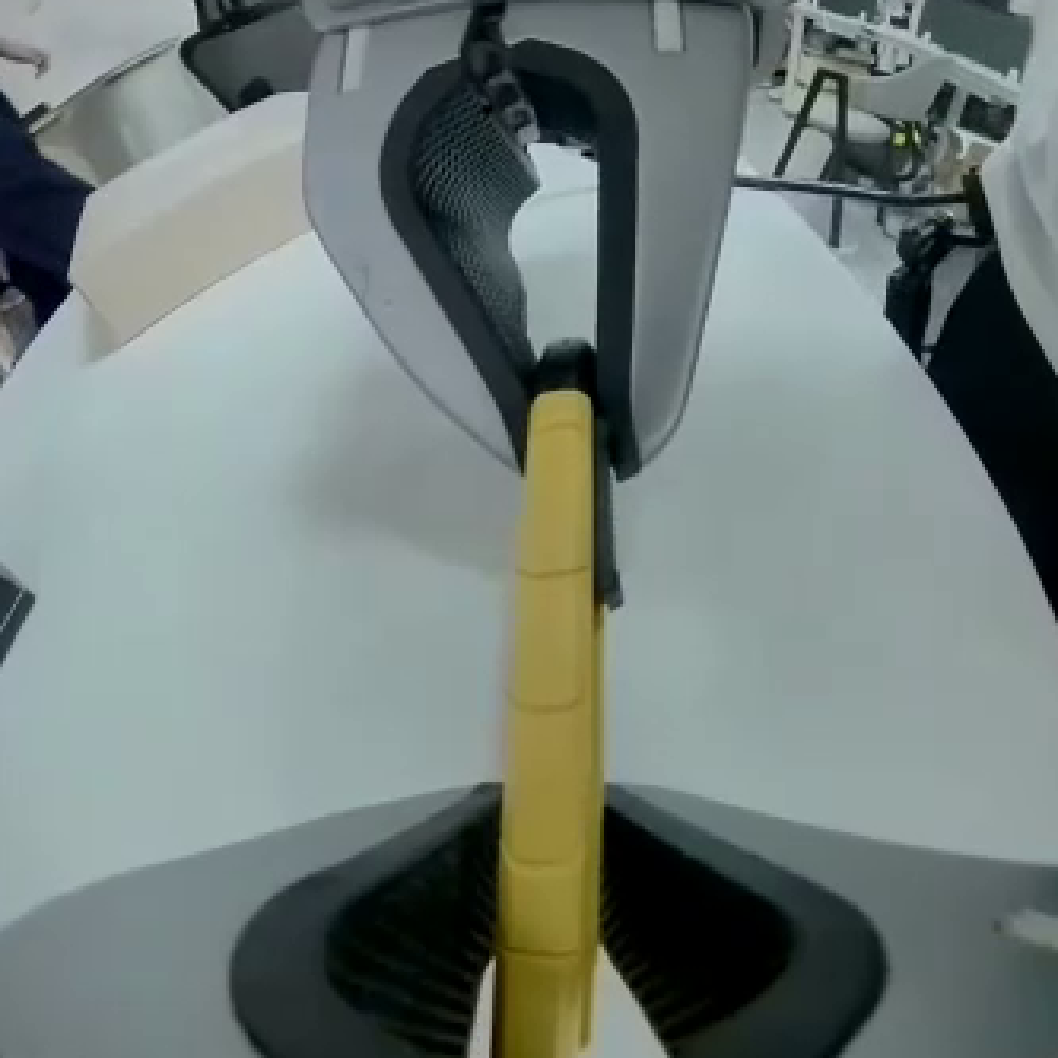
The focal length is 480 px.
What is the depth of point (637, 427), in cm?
9.7
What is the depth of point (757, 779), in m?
0.106
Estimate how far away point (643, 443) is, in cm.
9.8
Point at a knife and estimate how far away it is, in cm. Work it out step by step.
Location: (551, 703)
Edge pixels: (506, 760), (602, 760)
Size in the image = 602 - 506 = 96 px
Physical size ~ 1.4 cm
Distance = focal length * physical size / size in the image = 480 * 1.4 / 96 = 7.0 cm
